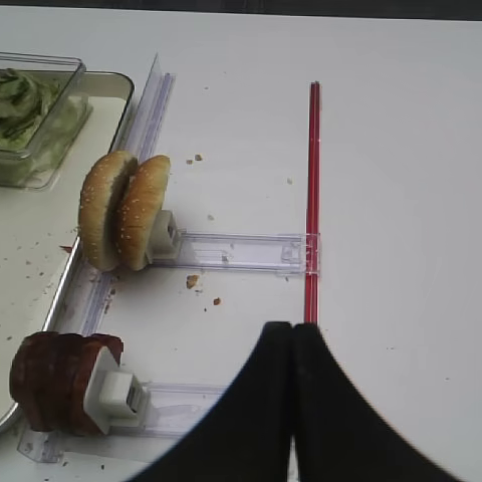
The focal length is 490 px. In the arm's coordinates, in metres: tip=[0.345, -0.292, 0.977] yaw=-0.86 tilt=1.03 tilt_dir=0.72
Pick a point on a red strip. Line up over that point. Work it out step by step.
Red strip: at (312, 181)
Spot straight below the gripper: below the picture
Error right in the picture ≈ 0.018 m
Error up in the picture ≈ 0.254 m
Picture right, in the arm's axes = (cos(yaw), sin(yaw)) = (cos(-0.86), sin(-0.86)) = (0.652, -0.758)
Picture up, in the arm's axes = (-sin(yaw), cos(yaw)) = (0.758, 0.652)
Move = error right · picture right + error up · picture up = 0.018 · (0.652, -0.758) + 0.254 · (0.758, 0.652) = (0.204, 0.152) m
Target = tip + move = (0.345, -0.292) + (0.204, 0.152) = (0.549, -0.140) m
Distance to move = √(0.204² + 0.152²) = 0.254 m
Already lined up (within 0.02 m)? 0.254 ≥ 0.02, so no
